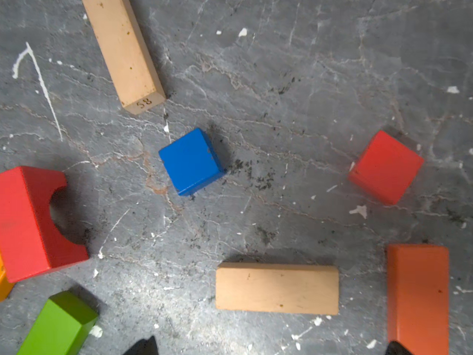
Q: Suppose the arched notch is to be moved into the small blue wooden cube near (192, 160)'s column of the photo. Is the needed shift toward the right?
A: yes
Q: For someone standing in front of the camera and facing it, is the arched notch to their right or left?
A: right
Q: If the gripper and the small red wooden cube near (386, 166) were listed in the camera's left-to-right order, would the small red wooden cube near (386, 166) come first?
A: no
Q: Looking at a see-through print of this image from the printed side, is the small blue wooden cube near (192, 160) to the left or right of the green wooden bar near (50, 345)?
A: right
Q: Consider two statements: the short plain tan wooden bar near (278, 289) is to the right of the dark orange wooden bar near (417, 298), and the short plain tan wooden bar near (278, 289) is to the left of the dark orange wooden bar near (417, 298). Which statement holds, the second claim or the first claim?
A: the second claim
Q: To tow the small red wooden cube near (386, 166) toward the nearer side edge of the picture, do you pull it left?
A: no
